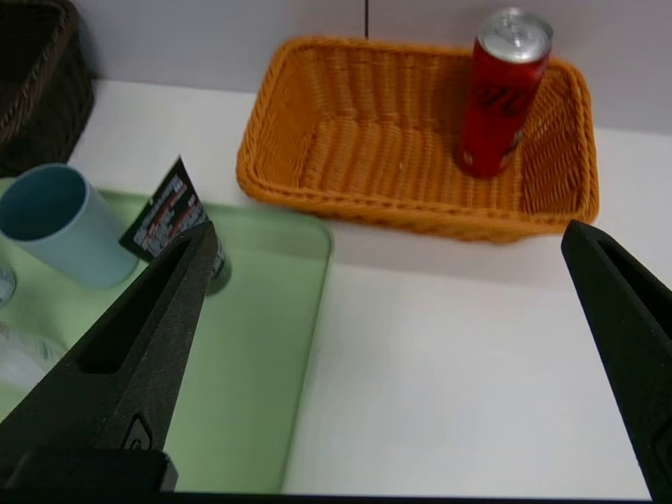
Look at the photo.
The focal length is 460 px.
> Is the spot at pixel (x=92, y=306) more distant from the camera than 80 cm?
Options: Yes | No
No
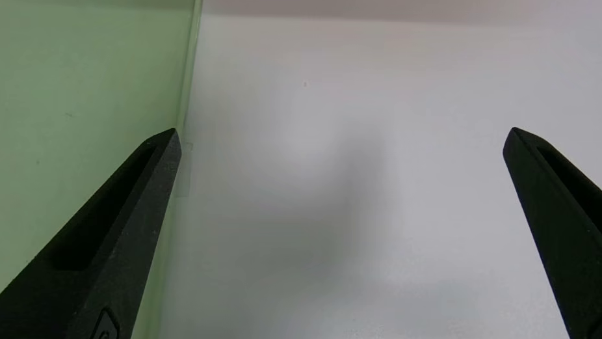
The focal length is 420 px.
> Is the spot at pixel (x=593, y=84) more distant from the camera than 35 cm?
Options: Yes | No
No
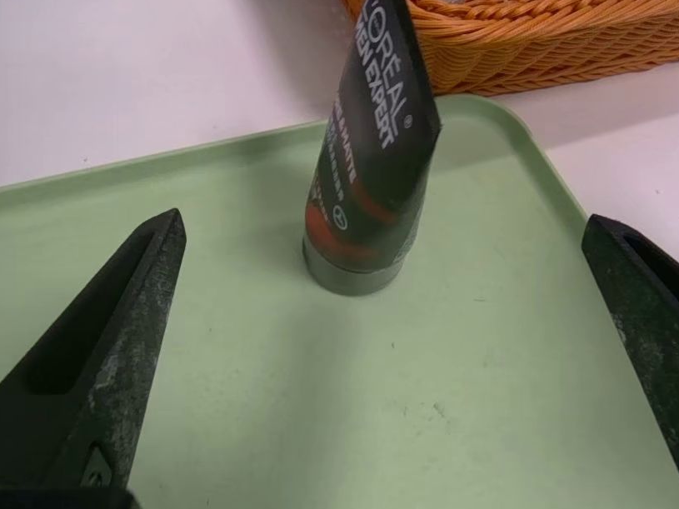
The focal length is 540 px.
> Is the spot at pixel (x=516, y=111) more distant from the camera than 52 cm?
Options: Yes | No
No
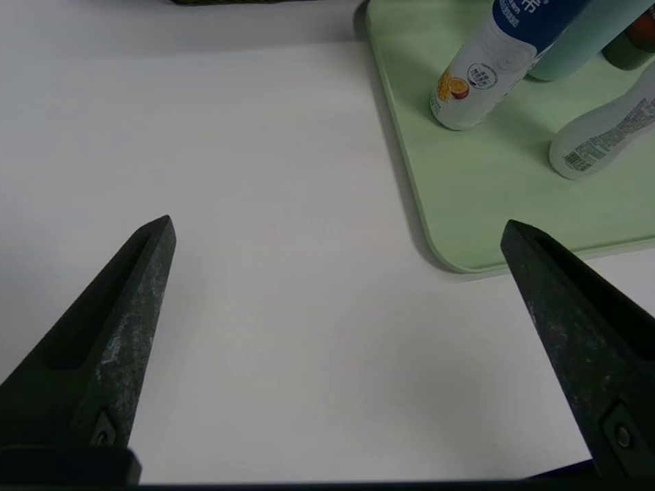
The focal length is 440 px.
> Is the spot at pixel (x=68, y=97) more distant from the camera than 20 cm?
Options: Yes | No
Yes
